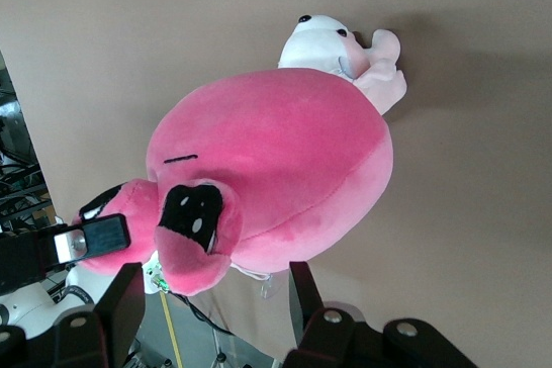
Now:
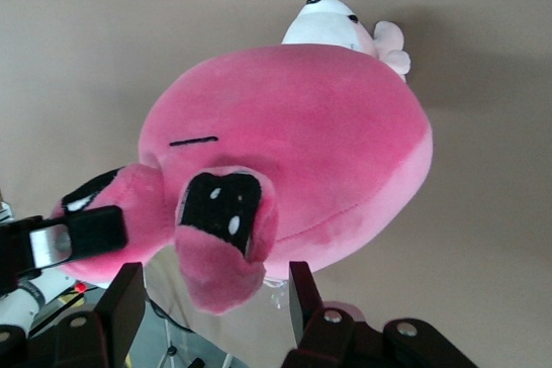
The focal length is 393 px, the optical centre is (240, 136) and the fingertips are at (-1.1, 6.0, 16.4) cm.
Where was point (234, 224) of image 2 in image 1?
[197, 224]
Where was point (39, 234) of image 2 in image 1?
[61, 237]
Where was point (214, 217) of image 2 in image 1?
[181, 219]
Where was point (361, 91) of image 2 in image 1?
[317, 110]
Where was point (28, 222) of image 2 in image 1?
[53, 229]
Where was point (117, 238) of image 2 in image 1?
[122, 239]
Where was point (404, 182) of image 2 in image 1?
[360, 185]
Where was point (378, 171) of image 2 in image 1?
[330, 177]
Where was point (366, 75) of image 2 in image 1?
[323, 95]
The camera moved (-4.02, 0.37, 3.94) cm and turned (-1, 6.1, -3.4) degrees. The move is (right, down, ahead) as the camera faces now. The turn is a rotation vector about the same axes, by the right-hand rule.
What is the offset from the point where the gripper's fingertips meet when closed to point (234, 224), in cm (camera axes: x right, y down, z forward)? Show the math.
Same point in image 1: (197, 224)
Lens distortion: small
Corrected for the turn = (197, 224) rotated by (1, -6.1, 3.4) degrees = (149, 214)
Shift in x = 149 - 234 = -85 px
Pixels from centre = 149 - 240 = -91 px
Depth = (focal length * move right - pixels from centre * move ahead) / shift = (393 * (-4.02) - (-91) * 3.94) / (-85) = (-1579.86 - (-358.54)) / (-85) = -1221.32 / (-85) = 14.4 cm
Right of the camera = (x - centre x) * depth / focal length = (234 - 240) * 14.4 / 393 = -0.2 cm
Down from the camera = (y - centre y) * depth / focal length = (224 - 136) * 14.4 / 393 = 3.2 cm
Offset = (right, down, depth) - fingertips = (-0.2, 3.2, 14.4) - (-1.1, 6.0, 16.4) = (0.9, -2.8, -2.0) cm
Between the fingers? no
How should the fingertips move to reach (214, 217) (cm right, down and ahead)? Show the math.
Same point in image 1: (181, 219)
Lens distortion: small
Corrected for the turn = (181, 219) rotated by (1, -6.1, 3.4) degrees = (133, 209)
Shift in x = 133 - 214 = -81 px
Pixels from centre = 133 - 240 = -107 px
Depth = (focal length * move right - pixels from centre * move ahead) / shift = (393 * (-4.02) - (-107) * 3.94) / (-81) = (-1579.86 - (-421.58)) / (-81) = -1158.28 / (-81) = 14.3 cm
Right of the camera = (x - centre x) * depth / focal length = (214 - 240) * 14.3 / 393 = -0.9 cm
Down from the camera = (y - centre y) * depth / focal length = (217 - 136) * 14.3 / 393 = 2.9 cm
Offset = (right, down, depth) - fingertips = (-0.9, 2.9, 14.3) - (-1.1, 6.0, 16.4) = (0.2, -3.1, -2.1) cm
Between the fingers? no
